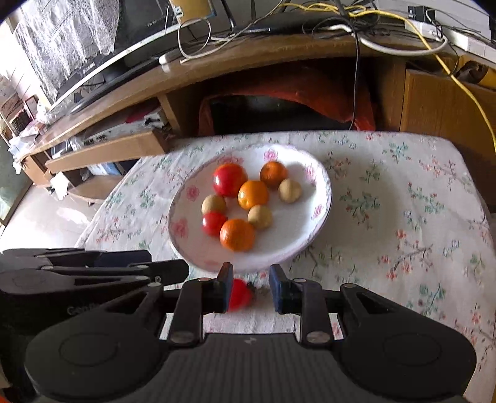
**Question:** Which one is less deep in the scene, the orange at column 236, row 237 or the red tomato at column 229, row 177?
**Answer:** orange

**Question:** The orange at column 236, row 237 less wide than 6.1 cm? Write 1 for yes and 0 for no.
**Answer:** 1

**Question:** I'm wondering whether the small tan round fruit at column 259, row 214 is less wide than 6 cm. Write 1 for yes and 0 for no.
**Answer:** 1

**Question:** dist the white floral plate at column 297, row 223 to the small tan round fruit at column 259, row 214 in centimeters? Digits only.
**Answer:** 4.0

